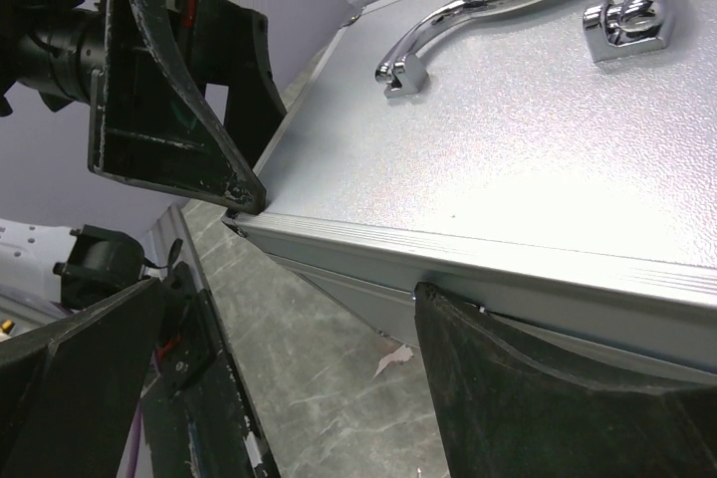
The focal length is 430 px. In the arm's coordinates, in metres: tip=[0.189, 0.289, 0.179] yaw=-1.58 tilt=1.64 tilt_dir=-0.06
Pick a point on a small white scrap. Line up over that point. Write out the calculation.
Small white scrap: at (401, 356)
Spot straight below the gripper: (300, 301)
Gap right in the image ≈ -0.042 m, after correcting for the viewing angle (in raw pixels, the point is right of the landing spot)
Gap up in the image ≈ 0.063 m, after correcting for the viewing angle (in raw pixels, the point is below the landing spot)
Image right, in the arm's axes = (cos(yaw), sin(yaw)) = (cos(-1.58), sin(-1.58)) = (-0.009, -1.000)
Image up, in the arm's axes = (-sin(yaw), cos(yaw)) = (1.000, -0.009)
Move = gap right × image right + gap up × image up = -0.042 × (-0.009, -1.000) + 0.063 × (1.000, -0.009) = (0.063, 0.041) m
Goal = tip + move = (0.189, 0.289) + (0.063, 0.041) = (0.252, 0.330) m
Length of the move = √(0.063² + 0.041²) = 0.075 m
Lined up to begin with (within 0.02 m)? 0.075 ≥ 0.02, so no
